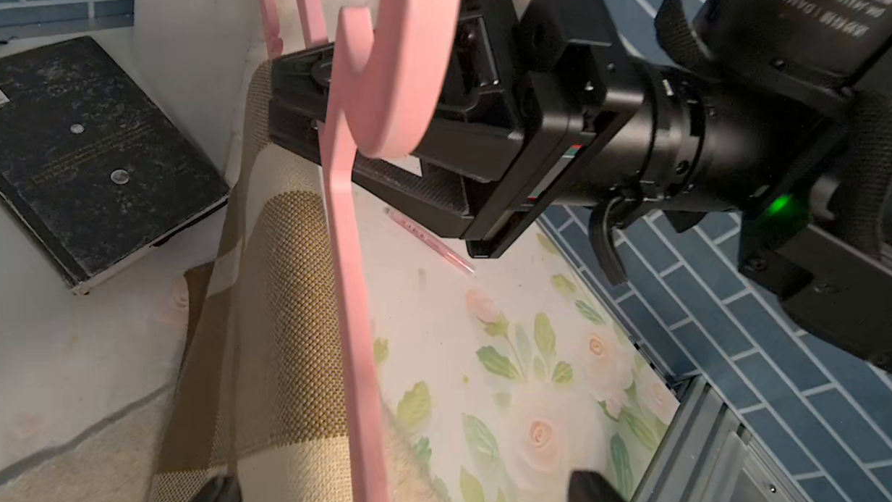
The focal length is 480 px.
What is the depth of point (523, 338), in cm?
55.9
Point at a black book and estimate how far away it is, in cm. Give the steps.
Position in the image: (70, 154)
Opposite edges: (0, 58), (157, 244)
Apparent size = √((157 - 0)² + (244 - 58)²) = 243 px
True size ≈ 21.9 cm
Depth = focal length × true size / apparent size = 480 × 21.9 / 243 = 43.3 cm
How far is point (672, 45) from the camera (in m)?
0.18
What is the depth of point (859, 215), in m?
0.16
